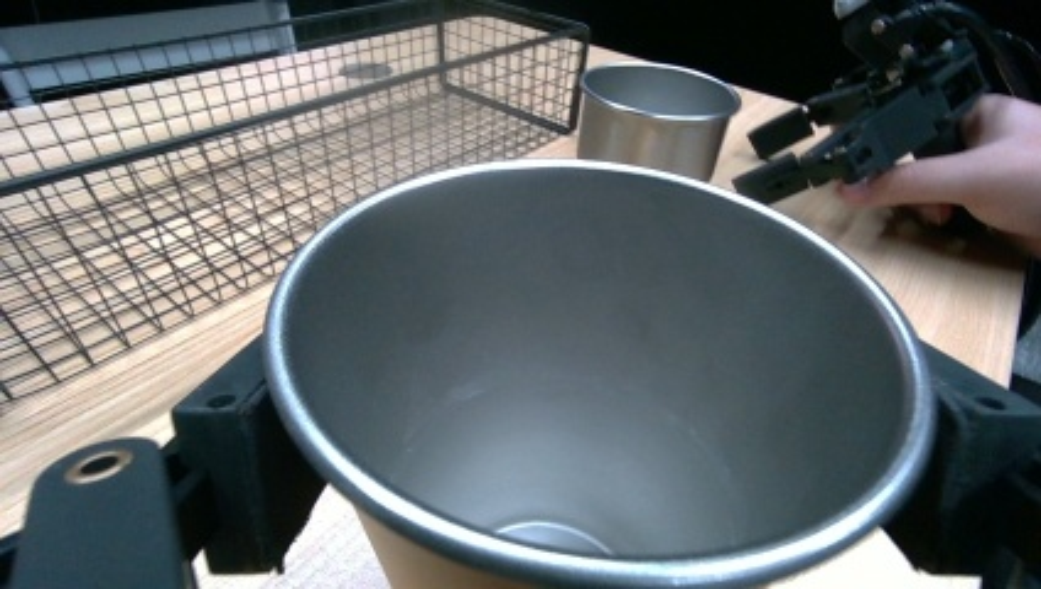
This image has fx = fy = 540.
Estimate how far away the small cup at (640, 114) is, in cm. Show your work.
True size ≈ 6.7 cm
Endpoints: (582, 103), (724, 130)
Size in pixels = sqrt((724 - 582)^2 + (130 - 103)^2) = 145 px
Distance from the camera = focal length * true size / size in pixels = 540 * 6.7 / 145 = 25.0 cm
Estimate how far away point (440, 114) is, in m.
0.43
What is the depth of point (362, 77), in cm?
48.1
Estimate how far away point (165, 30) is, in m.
1.48
